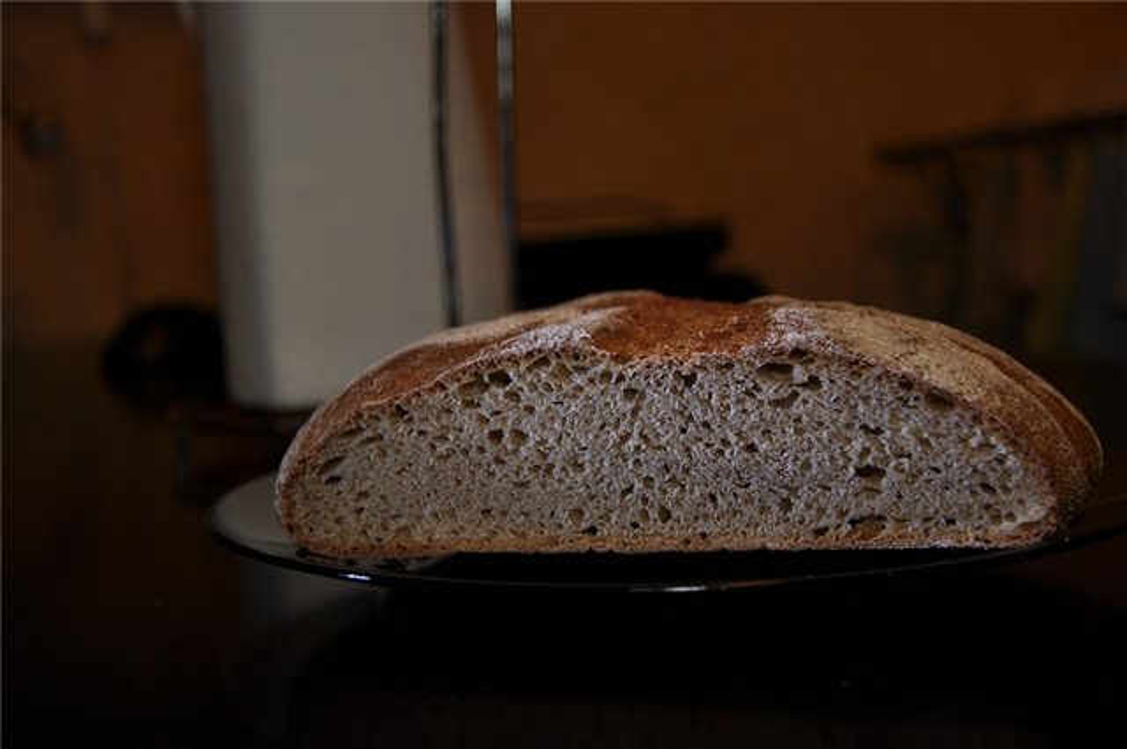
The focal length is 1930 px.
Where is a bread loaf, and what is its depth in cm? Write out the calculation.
Pixel: (685, 434)
Endpoints: (291, 448), (1087, 427)
Size in pixels = √((1087 - 291)² + (448 - 427)²) = 796 px
Physical size ≈ 21.5 cm
Depth = focal length × physical size / size in pixels = 1930 × 21.5 / 796 = 52.1 cm
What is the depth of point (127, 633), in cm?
53.3
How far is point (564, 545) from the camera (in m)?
0.529
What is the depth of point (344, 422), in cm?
53.1
